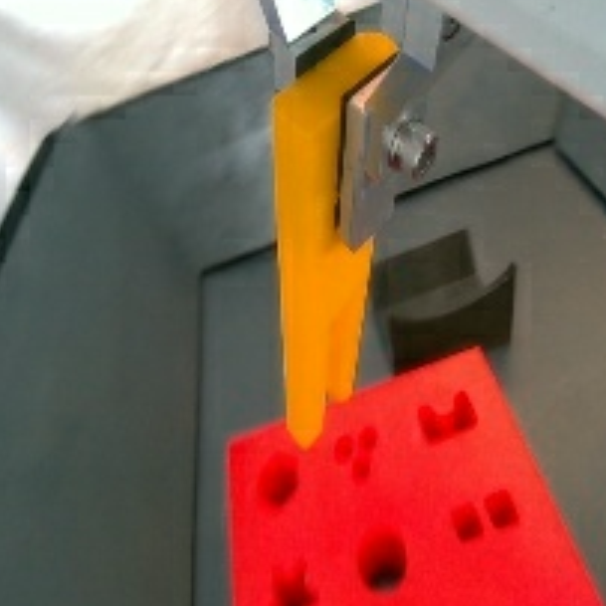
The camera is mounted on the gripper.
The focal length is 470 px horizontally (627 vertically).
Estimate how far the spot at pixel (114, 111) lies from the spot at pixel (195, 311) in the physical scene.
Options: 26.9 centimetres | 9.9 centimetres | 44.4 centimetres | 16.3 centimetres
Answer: 26.9 centimetres
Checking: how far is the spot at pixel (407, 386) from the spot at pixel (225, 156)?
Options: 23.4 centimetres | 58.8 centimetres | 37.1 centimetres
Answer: 37.1 centimetres
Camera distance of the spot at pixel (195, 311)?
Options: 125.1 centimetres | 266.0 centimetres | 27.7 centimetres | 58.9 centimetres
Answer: 58.9 centimetres
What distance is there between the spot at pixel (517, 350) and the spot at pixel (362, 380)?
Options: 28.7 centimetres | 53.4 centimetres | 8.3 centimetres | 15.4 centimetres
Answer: 15.4 centimetres
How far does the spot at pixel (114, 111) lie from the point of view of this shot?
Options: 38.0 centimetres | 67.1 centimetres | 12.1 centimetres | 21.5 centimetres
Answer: 67.1 centimetres
